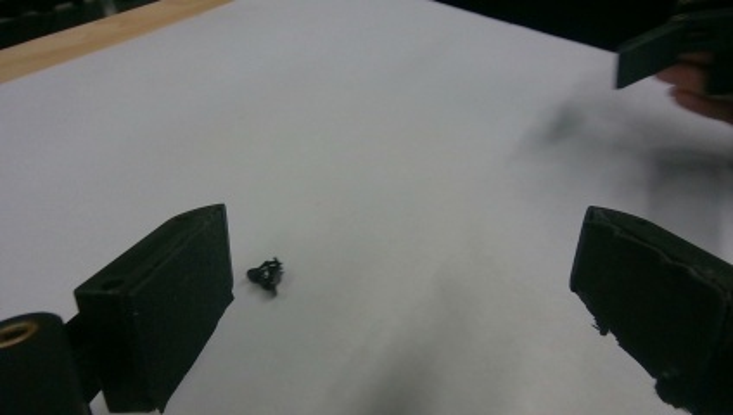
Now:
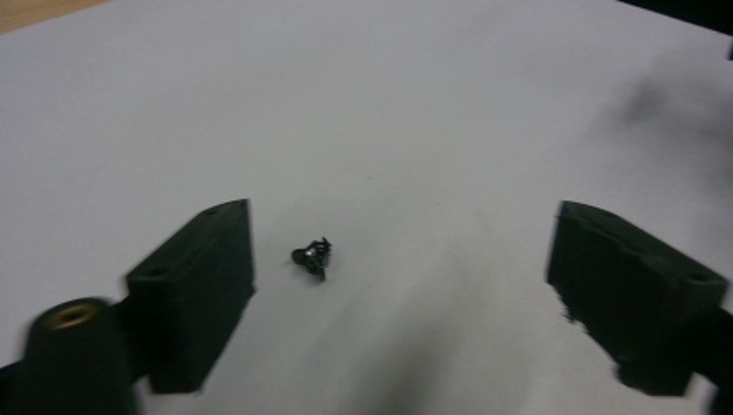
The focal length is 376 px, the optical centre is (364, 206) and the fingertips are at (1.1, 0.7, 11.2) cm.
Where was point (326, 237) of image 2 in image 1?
[278, 257]
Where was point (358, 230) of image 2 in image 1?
[310, 250]
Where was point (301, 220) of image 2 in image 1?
[256, 243]
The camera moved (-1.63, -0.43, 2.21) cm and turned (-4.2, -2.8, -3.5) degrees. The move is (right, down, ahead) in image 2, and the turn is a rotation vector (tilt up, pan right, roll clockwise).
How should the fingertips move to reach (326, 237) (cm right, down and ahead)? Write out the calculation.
Match in image 1: (278, 257)
Lens distortion: small
Corrected for the turn = (278, 257) rotated by (4.2, 2.8, 3.5) degrees = (296, 224)
Disparity in x = 296 − 326 = -30 px
Pixels from centre = 296 − 364 = -68 px
Depth = (focal length × move right − pixels from centre × move ahead) / disparity = (376 × (-1.63) − (-68) × 2.21) / (-30) = (-612.88 − (-150.28)) / (-30) = -462.6 / (-30) = 15.4 cm
Right of the camera = (x − centre x) × depth / focal length = (326 − 364) × 15.4 / 376 = -1.6 cm
Down from the camera = (y − centre y) × depth / focal length = (237 − 206) × 15.4 / 376 = 1.3 cm
Offset = (right, down, depth) − fingertips = (-1.6, 1.3, 15.4) − (1.1, 0.7, 11.2) = (-2.7, 0.6, 4.2) cm
Between the fingers? no
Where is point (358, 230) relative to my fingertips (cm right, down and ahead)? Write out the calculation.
Match in image 1: (310, 250)
Lens distortion: small
Corrected for the turn = (310, 250) rotated by (4.2, 2.8, 3.5) degrees = (327, 219)
Disparity in x = 327 − 358 = -31 px
Pixels from centre = 327 − 364 = -37 px
Depth = (focal length × move right − pixels from centre × move ahead) / disparity = (376 × (-1.63) − (-37) × 2.21) / (-31) = (-612.88 − (-81.77)) / (-31) = -531.11 / (-31) = 17.1 cm
Right of the camera = (x − centre x) × depth / focal length = (358 − 364) × 17.1 / 376 = -0.3 cm
Down from the camera = (y − centre y) × depth / focal length = (230 − 206) × 17.1 / 376 = 1.1 cm
Offset = (right, down, depth) − fingertips = (-0.3, 1.1, 17.1) − (1.1, 0.7, 11.2) = (-1.4, 0.4, 5.9) cm
Between the fingers? no
